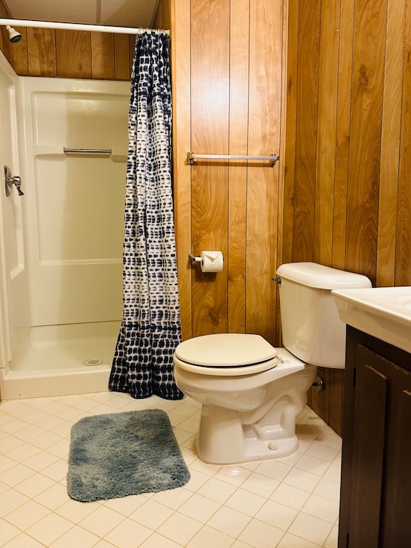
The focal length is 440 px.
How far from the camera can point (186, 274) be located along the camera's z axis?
7.61ft

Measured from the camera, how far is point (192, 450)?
6.12 ft

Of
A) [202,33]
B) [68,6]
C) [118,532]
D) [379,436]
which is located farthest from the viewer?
[68,6]

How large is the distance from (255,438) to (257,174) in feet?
4.21

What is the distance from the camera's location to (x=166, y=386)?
2.33 m

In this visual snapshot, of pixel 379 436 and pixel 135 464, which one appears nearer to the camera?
pixel 379 436

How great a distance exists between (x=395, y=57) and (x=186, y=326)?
1524mm

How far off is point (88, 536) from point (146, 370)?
3.29 ft

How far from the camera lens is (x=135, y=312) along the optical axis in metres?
2.34

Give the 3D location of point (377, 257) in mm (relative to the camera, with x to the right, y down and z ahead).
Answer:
(628, -61, 1640)

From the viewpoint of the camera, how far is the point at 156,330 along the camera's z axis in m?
2.31

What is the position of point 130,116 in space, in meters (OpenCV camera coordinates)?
(-0.39, -0.81, 2.26)

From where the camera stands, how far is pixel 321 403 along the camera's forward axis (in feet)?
6.98

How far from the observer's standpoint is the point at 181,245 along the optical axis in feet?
7.49

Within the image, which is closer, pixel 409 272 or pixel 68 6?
pixel 409 272

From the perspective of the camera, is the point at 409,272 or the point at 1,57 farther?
the point at 1,57

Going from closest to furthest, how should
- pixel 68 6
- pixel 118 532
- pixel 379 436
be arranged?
pixel 379 436 → pixel 118 532 → pixel 68 6

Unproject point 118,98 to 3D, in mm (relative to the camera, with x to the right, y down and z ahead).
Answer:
(-599, -1202, 2987)

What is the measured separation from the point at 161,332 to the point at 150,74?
1.31m

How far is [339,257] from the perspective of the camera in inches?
74.5

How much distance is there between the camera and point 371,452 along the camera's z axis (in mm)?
1002

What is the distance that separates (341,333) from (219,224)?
35.4 inches

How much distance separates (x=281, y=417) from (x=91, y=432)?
0.83 meters
